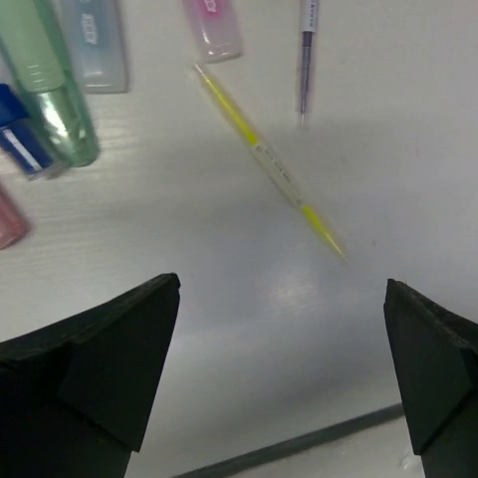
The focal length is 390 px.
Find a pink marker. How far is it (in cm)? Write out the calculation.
Position in the image: (211, 17)
Edge pixels: (193, 34), (235, 19)
Size in the image = √((235 − 193)² + (34 − 19)²) = 45 px
Actual size ≈ 2.4 cm
Distance = focal length × actual size / size in the image = 390 × 2.4 / 45 = 20.8 cm
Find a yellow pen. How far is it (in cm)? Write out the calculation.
Position in the image: (265, 154)
Edge pixels: (196, 64), (341, 257)
Size in the image = √((341 − 196)² + (257 − 64)²) = 241 px
Actual size ≈ 14.7 cm
Distance = focal length × actual size / size in the image = 390 × 14.7 / 241 = 23.8 cm
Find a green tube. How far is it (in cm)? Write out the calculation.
Position in the image: (23, 27)
Edge pixels: (18, 88), (71, 66)
Size in the image = √((71 − 18)² + (88 − 66)²) = 57 px
Actual size ≈ 2.6 cm
Distance = focal length × actual size / size in the image = 390 × 2.6 / 57 = 17.8 cm
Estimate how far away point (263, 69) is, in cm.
22.5
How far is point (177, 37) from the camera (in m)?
0.208
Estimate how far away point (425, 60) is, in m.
0.257
